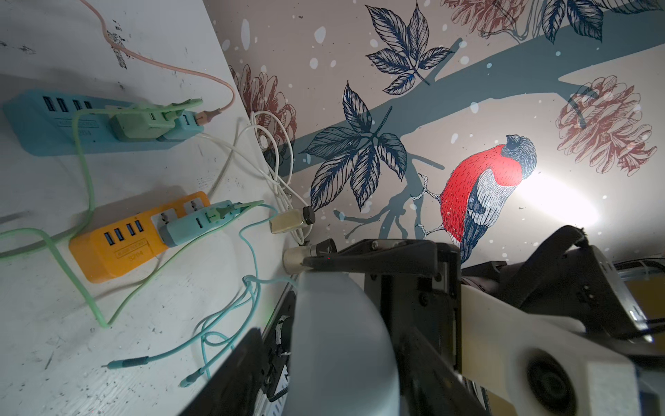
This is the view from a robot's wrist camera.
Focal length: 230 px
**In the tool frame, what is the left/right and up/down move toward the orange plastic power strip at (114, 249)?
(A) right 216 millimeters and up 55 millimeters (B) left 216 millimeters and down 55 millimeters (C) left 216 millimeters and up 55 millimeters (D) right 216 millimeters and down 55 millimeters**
B

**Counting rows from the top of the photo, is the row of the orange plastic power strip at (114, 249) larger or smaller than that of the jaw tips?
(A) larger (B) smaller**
B

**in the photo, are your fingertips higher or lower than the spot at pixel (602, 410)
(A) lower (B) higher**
B

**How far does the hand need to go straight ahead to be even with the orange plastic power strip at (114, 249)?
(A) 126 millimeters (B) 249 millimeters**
A

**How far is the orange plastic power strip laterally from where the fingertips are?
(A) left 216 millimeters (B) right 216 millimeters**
A

